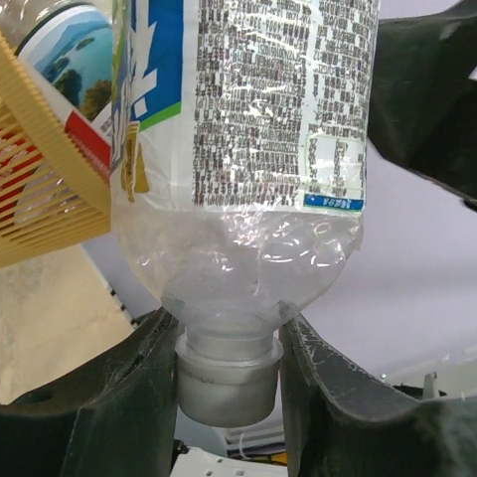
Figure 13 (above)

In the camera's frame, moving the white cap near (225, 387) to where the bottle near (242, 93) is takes 0.00 m to the right, 0.07 m up and 0.02 m back.
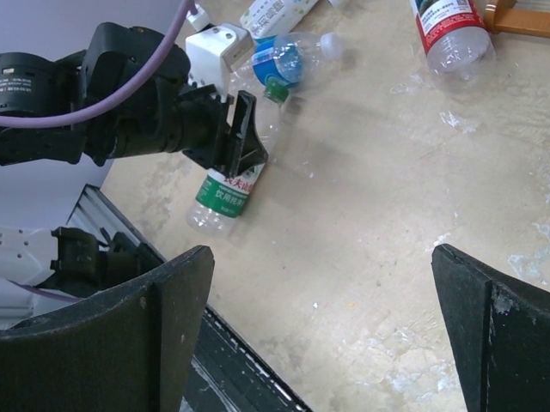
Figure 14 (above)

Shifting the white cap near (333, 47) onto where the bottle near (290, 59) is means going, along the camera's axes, 0.06 m to the left, 0.02 m down and 0.00 m back.
